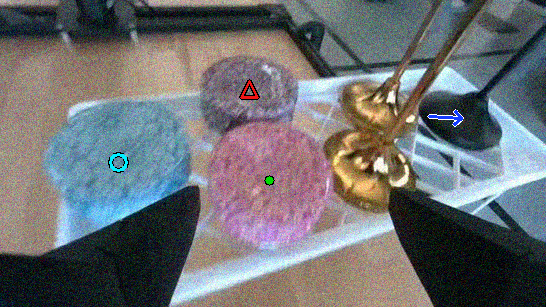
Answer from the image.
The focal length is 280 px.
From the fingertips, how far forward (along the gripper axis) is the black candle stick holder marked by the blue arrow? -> 123 mm
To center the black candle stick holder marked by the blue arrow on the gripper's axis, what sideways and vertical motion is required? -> right 142 mm and up 4 mm
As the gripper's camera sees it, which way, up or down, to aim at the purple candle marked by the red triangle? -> up
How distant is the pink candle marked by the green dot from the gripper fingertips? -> 21 mm
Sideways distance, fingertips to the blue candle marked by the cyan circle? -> left 78 mm
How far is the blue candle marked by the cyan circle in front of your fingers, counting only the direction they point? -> 15 mm
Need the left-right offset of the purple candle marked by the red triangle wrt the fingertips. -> left 24 mm
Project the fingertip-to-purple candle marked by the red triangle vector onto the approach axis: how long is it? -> 71 mm
